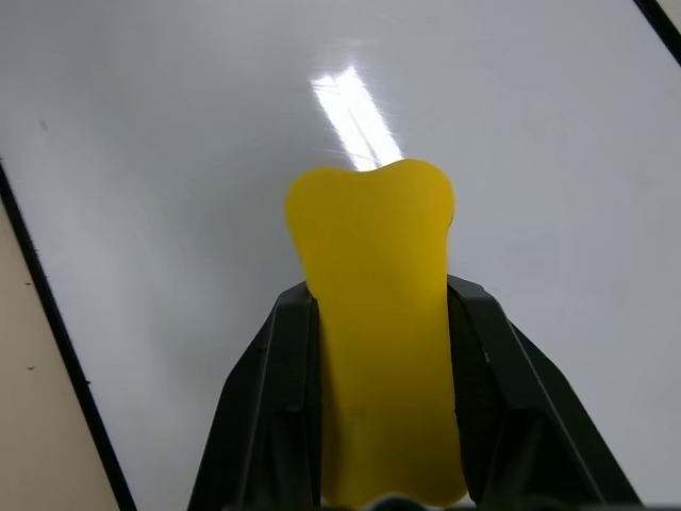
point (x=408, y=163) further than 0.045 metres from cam Yes
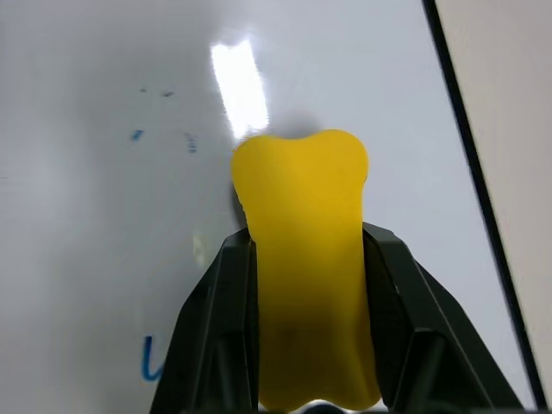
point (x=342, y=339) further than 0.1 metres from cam No
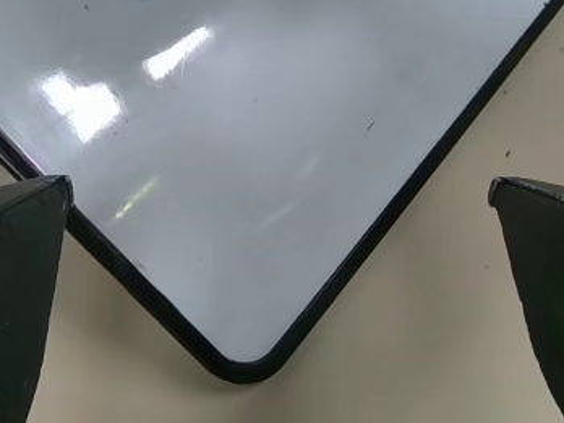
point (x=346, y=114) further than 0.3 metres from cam No
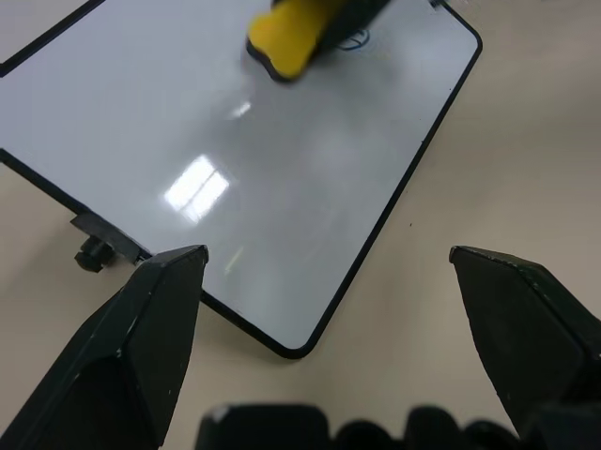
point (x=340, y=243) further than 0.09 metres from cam Yes
